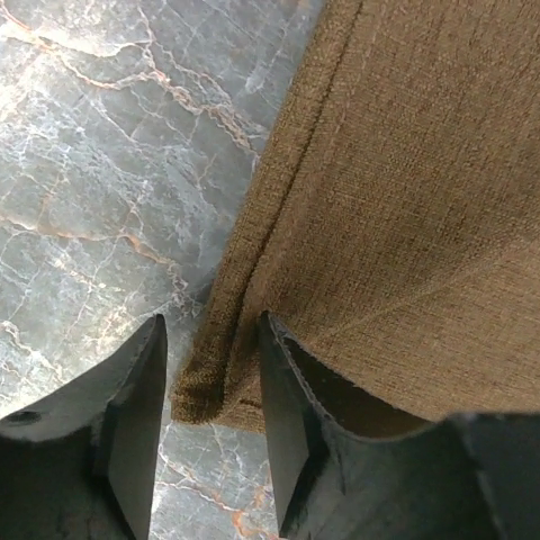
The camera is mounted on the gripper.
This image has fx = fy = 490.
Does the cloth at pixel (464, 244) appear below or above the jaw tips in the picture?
above
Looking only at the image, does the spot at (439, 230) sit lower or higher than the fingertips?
higher
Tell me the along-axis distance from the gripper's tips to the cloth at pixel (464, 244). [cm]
2.1
